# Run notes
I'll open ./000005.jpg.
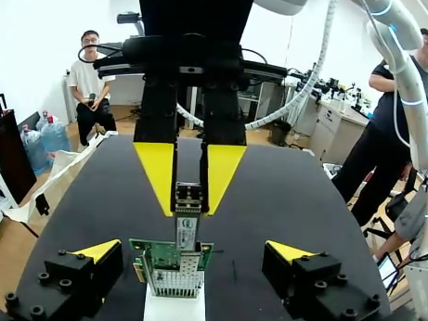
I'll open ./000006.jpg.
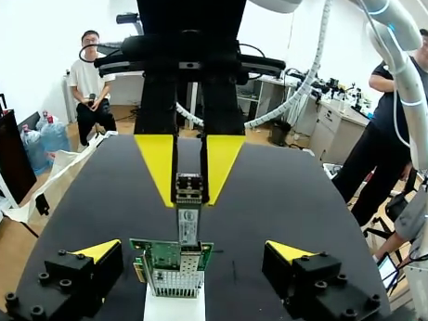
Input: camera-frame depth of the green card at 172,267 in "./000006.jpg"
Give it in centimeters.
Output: 15.6 cm.
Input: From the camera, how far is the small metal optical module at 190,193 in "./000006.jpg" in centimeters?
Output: 12.1 cm.
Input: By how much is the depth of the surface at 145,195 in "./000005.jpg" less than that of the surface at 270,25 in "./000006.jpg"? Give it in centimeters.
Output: 182.6 cm.
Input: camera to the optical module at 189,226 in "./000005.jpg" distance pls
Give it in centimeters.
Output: 12.8 cm.
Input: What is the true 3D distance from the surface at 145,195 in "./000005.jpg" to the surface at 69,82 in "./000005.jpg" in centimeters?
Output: 152.8 cm.
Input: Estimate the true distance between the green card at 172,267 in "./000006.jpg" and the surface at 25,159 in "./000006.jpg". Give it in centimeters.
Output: 179.3 cm.
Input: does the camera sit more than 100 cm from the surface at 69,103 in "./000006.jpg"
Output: Yep.
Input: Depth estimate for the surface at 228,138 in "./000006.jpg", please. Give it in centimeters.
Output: 13.2 cm.
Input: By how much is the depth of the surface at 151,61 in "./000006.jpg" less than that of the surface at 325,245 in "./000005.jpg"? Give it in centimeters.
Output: 19.9 cm.
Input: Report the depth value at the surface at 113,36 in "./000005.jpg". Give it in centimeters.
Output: 220.3 cm.
